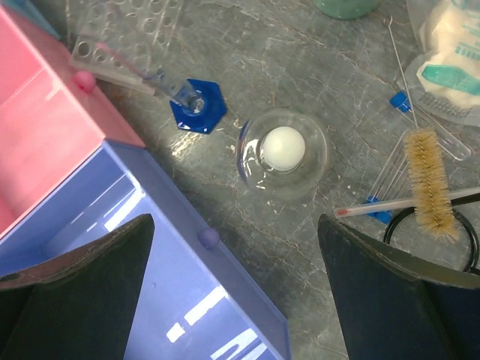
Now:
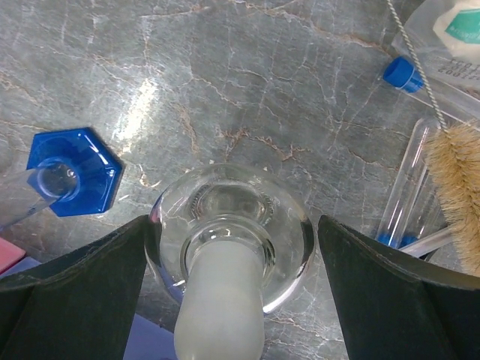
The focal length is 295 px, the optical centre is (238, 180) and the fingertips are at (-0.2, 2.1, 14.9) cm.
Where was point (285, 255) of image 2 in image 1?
[314, 163]
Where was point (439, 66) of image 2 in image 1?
[419, 97]
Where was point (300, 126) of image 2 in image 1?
[336, 116]
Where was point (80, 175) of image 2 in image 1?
[206, 105]
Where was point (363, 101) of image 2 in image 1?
[376, 112]
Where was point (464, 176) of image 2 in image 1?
[423, 158]
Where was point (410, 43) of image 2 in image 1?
[406, 82]
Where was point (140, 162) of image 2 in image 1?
[238, 111]
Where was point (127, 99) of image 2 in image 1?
[244, 75]
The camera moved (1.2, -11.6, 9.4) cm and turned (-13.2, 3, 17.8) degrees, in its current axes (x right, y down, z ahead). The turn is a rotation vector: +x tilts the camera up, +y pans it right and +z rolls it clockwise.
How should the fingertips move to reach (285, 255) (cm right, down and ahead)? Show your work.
Match in image 1: (314, 163)
Lens distortion: small
Without the rotation = (314, 163) rotated by (13.2, -3, -17.8) degrees = (281, 73)
Parallax in y = 73 - 255 = -182 px
Pixels from centre = 73 - 180 = -107 px
Depth = (focal length * move down - pixels from centre * move ahead) / parallax = (295 * (-11.6) - (-107) * 9.4) / (-182) = (-3422 - (-1005.8)) / (-182) = -2416.2 / (-182) = 13.3 cm
Right of the camera = (x - centre x) * depth / focal length = (285 - 238) * 13.3 / 295 = 2.1 cm
Down from the camera = (y - centre y) * depth / focal length = (255 - 180) * 13.3 / 295 = 3.4 cm
From the fingertips = (right, down, depth) - fingertips = (2.1, 3.4, 13.3) - (-0.2, 2.1, 14.9) = (2.3, 1.3, -1.6) cm
If I closed now, would that point be between the fingertips? maybe
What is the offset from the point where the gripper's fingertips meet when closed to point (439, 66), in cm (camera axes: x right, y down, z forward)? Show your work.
Match in image 1: (419, 97)
Lens distortion: small
Without the rotation = (419, 97) rotated by (13.2, -3, -17.8) degrees = (371, -35)
Parallax in y = -35 - 66 = -101 px
Pixels from centre = -35 - 180 = -215 px
Depth = (focal length * move down - pixels from centre * move ahead) / parallax = (295 * (-11.6) - (-215) * 9.4) / (-101) = (-3422 - (-2021)) / (-101) = -1401 / (-101) = 13.9 cm
Right of the camera ≈ 9.6 cm
Down from the camera ≈ -5.5 cm
From the fingertips = (right, down, depth) - fingertips = (9.6, -5.5, 13.9) - (-0.2, 2.1, 14.9) = (9.8, -7.6, -1.0) cm
If I closed now, would that point be between the fingertips? no
